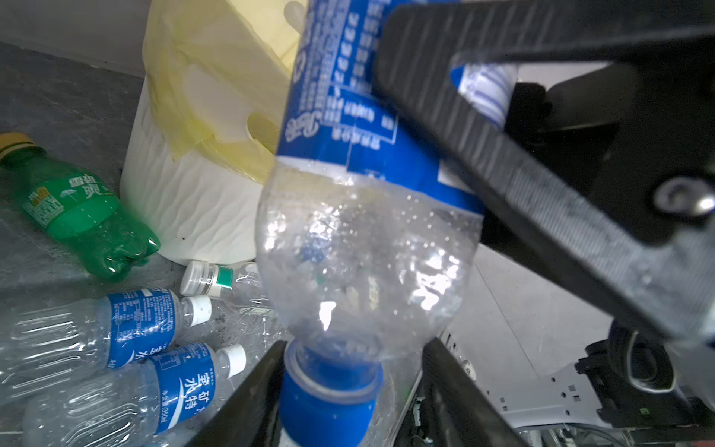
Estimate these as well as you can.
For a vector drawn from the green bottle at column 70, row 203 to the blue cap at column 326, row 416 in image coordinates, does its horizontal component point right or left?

right

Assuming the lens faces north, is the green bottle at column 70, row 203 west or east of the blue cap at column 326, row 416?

west

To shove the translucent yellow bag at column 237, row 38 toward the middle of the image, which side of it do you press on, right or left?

left

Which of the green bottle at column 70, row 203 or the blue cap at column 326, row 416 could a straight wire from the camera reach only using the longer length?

the green bottle

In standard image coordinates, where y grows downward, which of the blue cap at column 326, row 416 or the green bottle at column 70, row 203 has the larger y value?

the blue cap

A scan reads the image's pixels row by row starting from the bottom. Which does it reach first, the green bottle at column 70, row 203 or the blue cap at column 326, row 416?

the blue cap

